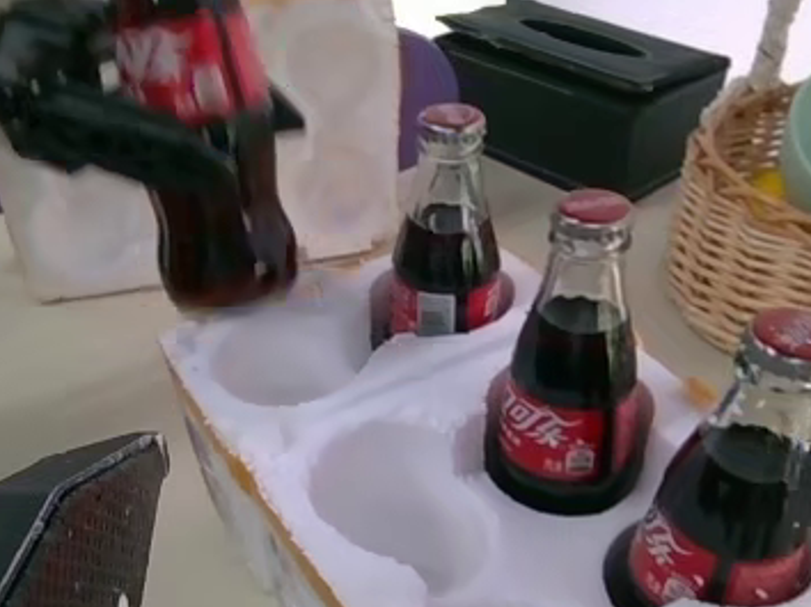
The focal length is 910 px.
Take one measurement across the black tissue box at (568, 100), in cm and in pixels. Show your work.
Real size ~ 13.9 cm
Edges: (545, 180), (592, 19)
Apparent size = sqrt((592 - 545)**2 + (180 - 19)**2) = 168 px
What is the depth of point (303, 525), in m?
0.314
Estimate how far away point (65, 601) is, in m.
0.073
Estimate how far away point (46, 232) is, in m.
0.555
